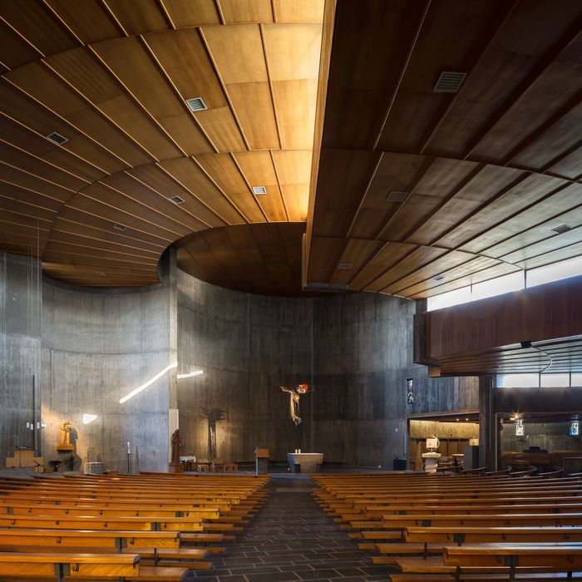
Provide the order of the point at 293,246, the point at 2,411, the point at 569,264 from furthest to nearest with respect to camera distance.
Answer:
the point at 293,246 → the point at 2,411 → the point at 569,264

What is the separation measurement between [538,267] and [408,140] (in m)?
7.87

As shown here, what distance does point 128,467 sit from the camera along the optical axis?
20.8 meters

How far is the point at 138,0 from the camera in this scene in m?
7.06

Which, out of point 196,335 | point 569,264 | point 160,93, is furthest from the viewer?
point 196,335

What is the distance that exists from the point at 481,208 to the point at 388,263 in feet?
13.1

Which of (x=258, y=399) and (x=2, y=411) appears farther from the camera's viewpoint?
(x=258, y=399)

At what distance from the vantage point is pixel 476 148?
8.05 metres

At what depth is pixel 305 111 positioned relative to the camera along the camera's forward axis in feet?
32.7

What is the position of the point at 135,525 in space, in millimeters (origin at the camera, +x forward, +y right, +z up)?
(5945, -1543, -2325)

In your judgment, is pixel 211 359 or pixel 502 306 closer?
pixel 502 306

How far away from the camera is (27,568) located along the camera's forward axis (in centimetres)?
418

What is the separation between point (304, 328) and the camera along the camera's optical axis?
28344 mm

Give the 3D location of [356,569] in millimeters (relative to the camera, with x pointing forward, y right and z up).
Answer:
(6176, 671, -2860)

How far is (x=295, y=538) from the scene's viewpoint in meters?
8.19

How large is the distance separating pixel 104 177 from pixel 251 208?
3.69 meters

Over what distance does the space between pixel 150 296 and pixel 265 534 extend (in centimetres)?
1462

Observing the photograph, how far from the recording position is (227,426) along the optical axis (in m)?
25.5

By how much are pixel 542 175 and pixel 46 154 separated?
8.67 meters

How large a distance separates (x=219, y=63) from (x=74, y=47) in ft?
6.38

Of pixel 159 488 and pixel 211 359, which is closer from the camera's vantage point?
pixel 159 488

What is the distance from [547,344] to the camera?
43.0 feet

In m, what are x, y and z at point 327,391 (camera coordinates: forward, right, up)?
(27.59, 1.66, -4.60)
